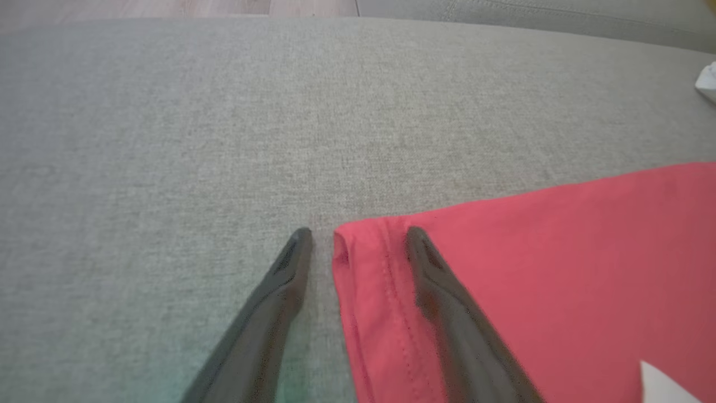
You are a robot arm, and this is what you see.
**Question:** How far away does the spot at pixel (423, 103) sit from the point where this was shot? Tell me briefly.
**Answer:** The spot at pixel (423, 103) sits about 15 centimeters away.

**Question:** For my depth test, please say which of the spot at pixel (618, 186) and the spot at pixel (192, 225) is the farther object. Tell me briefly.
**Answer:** The spot at pixel (618, 186) is further.

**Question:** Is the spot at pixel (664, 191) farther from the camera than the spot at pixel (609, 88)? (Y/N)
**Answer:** N

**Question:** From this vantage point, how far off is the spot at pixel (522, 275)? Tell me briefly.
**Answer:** 10 centimeters, roughly.

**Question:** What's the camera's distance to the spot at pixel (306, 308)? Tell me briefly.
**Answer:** Around 9 centimeters.

